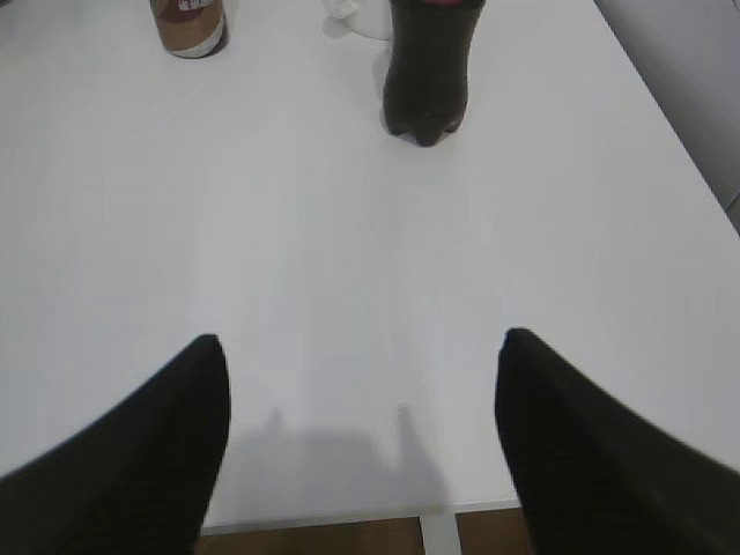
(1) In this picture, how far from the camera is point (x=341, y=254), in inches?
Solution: Approx. 13.5 in
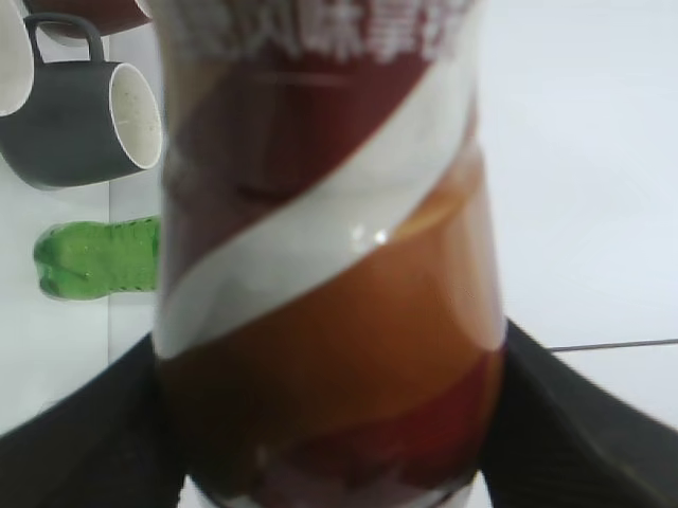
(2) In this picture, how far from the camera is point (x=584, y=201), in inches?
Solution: Approx. 19.4 in
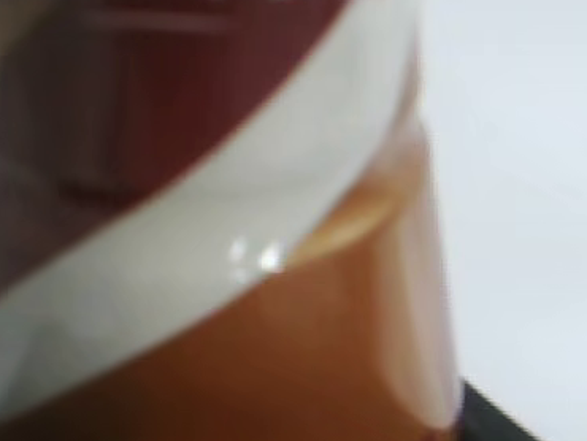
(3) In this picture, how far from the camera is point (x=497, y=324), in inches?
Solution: Approx. 20.3 in
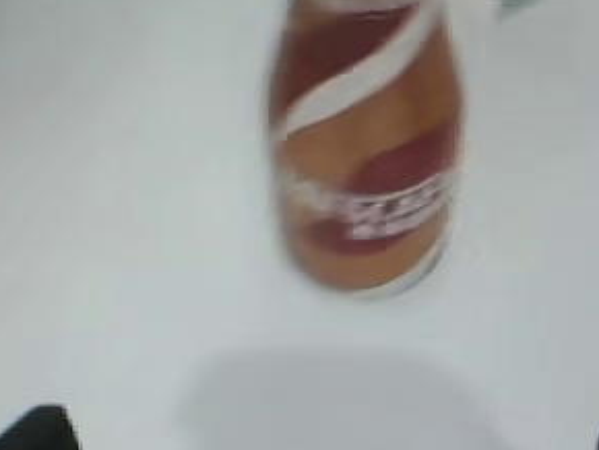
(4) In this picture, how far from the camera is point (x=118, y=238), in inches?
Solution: Approx. 12.9 in
